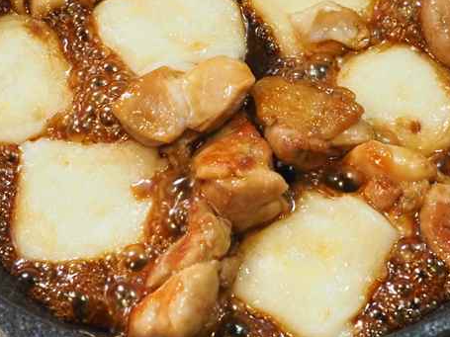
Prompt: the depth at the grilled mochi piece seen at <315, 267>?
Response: roughly 41.5cm

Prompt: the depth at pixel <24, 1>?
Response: roughly 47.8cm

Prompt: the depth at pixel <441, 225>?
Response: roughly 41.8cm

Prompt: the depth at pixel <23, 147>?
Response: roughly 44.4cm

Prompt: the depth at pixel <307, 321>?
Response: roughly 40.7cm

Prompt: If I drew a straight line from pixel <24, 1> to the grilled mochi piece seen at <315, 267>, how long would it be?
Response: roughly 15.3cm

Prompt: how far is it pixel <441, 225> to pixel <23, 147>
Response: roughly 14.6cm

